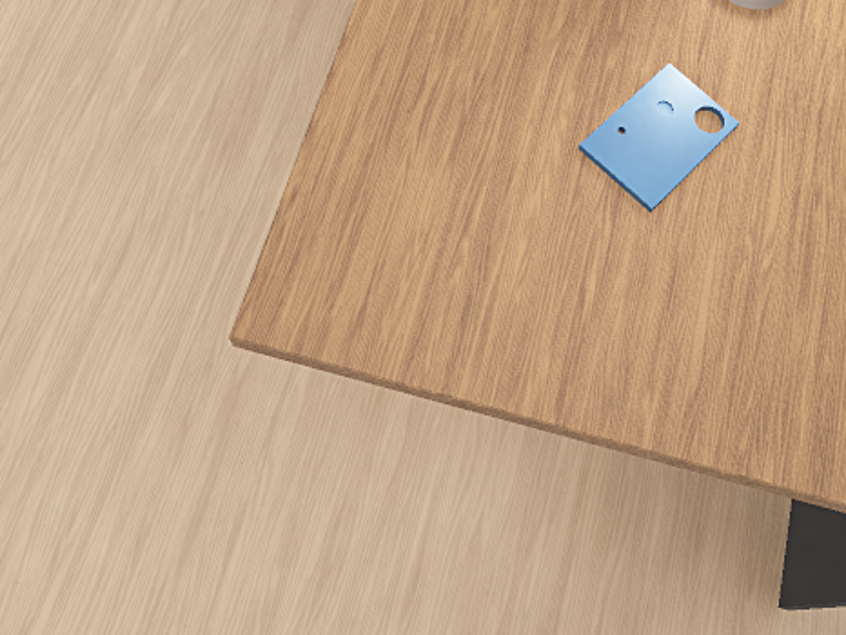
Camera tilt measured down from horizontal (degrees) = 70
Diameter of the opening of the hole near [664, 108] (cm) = 1.9
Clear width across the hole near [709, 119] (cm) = 3.5
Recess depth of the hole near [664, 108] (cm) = 0.3
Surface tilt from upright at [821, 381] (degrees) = 90
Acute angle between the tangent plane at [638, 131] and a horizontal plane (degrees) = 0
